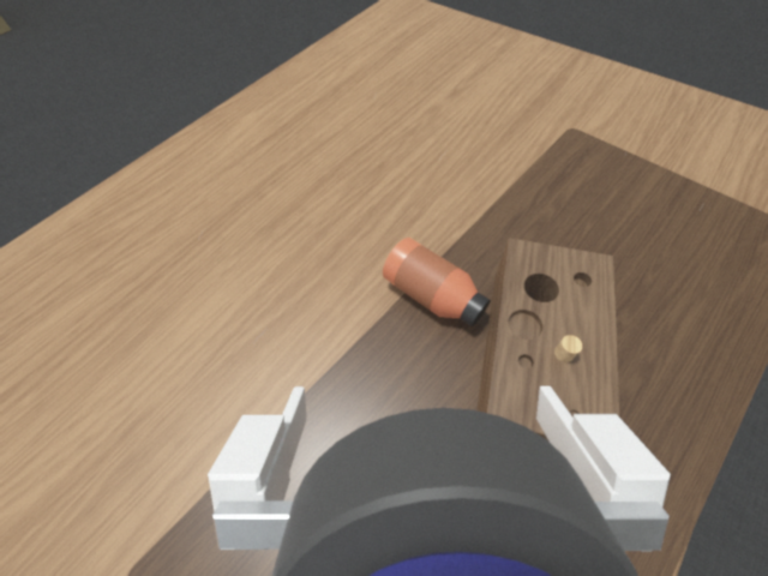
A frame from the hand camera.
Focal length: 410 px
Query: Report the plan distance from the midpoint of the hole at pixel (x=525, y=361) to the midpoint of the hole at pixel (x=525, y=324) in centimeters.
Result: 3
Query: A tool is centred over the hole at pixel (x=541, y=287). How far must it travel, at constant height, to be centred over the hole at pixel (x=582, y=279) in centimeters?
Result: 4
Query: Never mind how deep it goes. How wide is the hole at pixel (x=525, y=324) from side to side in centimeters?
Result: 3
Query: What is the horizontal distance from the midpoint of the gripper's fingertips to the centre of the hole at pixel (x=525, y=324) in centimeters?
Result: 13
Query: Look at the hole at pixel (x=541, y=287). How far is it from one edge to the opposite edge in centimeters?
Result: 3
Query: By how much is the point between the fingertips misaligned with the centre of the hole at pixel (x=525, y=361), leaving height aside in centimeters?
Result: 11
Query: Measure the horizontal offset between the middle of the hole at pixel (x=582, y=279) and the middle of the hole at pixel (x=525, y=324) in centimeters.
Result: 7
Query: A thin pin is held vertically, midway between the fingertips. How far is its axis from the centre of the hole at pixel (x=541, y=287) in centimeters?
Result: 17
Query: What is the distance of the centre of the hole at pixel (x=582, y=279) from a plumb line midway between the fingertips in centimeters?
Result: 20
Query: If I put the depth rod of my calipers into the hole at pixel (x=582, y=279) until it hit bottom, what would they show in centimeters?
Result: 1
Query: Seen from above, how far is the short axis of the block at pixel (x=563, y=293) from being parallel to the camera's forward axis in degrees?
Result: 76
